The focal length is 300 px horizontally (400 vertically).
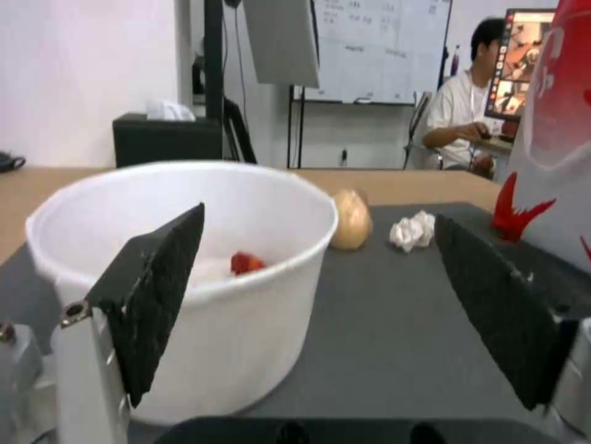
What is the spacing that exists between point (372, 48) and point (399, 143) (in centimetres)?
86.9

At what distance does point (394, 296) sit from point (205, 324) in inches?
9.55

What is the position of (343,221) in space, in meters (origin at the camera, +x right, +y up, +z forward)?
(0.070, 0.001, 0.417)

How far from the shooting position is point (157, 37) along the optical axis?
0.66 meters

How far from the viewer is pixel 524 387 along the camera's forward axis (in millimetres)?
81

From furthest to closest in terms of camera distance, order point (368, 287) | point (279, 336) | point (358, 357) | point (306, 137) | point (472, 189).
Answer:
1. point (306, 137)
2. point (472, 189)
3. point (368, 287)
4. point (358, 357)
5. point (279, 336)

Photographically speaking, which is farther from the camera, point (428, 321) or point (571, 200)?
point (571, 200)

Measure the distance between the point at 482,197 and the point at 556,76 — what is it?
0.37m

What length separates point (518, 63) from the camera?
132.8 centimetres

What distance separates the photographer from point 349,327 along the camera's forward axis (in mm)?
303

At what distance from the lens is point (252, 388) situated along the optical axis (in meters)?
0.22

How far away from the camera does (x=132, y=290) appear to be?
0.257 feet

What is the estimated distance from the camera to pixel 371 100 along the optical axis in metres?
2.98

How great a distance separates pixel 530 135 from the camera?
0.44 meters

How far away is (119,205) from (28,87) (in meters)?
0.53

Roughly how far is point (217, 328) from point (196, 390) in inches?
1.66

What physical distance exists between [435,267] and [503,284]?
34.5 cm

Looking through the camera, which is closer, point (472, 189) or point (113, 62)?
point (113, 62)

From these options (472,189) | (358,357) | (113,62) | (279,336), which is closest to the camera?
(279,336)

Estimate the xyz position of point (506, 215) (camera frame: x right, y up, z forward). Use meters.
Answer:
(0.377, 0.009, 0.522)

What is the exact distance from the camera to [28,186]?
0.56m

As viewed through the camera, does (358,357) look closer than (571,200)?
Yes

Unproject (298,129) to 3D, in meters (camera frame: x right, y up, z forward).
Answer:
(0.044, 0.689, 2.952)
